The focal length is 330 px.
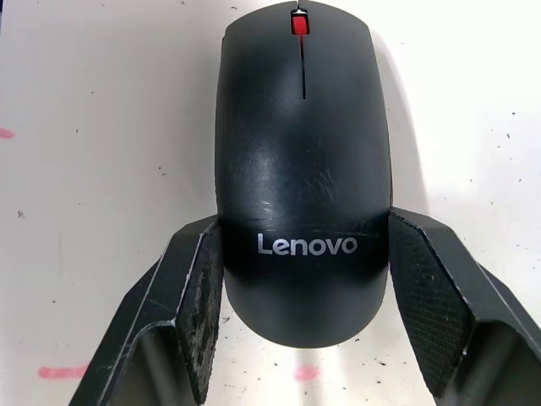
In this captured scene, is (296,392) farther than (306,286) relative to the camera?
Yes

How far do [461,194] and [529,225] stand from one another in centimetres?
2.7

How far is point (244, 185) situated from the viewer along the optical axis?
93 mm

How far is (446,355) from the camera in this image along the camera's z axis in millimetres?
62

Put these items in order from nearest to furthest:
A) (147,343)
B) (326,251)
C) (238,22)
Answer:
1. (147,343)
2. (326,251)
3. (238,22)

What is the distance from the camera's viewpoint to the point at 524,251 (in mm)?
119

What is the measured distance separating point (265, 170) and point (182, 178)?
0.152 feet

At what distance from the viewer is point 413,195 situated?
12.2cm

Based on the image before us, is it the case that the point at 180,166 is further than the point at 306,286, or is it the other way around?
the point at 180,166

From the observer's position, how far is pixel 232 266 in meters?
0.10

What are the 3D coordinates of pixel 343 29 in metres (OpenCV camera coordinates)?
(0.024, -0.056, 0.107)

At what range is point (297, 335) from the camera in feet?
0.30

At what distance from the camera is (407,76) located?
129 mm

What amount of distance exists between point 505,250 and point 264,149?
3.85 inches

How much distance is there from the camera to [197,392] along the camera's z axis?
2.58 inches

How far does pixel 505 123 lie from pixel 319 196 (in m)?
0.09

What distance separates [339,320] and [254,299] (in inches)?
0.94

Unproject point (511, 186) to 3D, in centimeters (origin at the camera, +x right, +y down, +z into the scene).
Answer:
(9.1, -0.5, 12.2)

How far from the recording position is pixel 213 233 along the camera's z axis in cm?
8.7

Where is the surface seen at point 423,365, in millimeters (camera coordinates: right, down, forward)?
(34, 37, 73)

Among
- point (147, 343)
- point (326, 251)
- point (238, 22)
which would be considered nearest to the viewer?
point (147, 343)

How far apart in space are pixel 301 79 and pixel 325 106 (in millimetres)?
11

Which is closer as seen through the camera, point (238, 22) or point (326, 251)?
point (326, 251)
